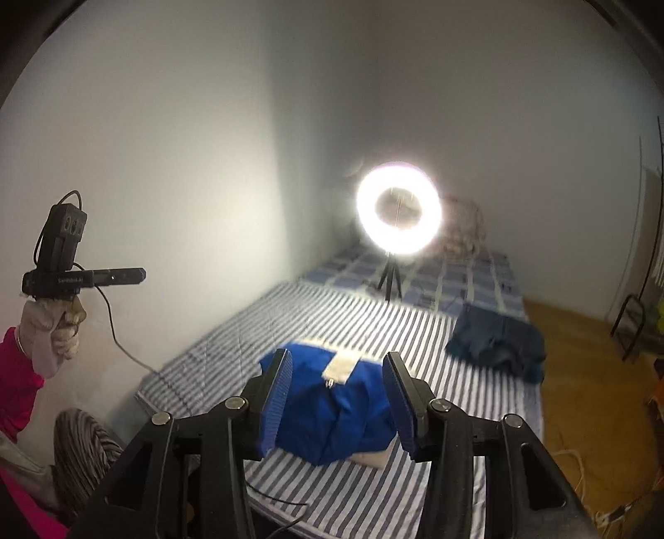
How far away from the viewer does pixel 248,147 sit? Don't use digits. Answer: seventy-five centimetres
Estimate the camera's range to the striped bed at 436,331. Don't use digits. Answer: seventy-four centimetres
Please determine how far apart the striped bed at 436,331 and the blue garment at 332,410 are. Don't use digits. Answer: forty-four centimetres
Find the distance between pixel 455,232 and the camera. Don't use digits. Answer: one hundred twenty-four centimetres
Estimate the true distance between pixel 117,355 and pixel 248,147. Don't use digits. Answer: seventy-seven centimetres
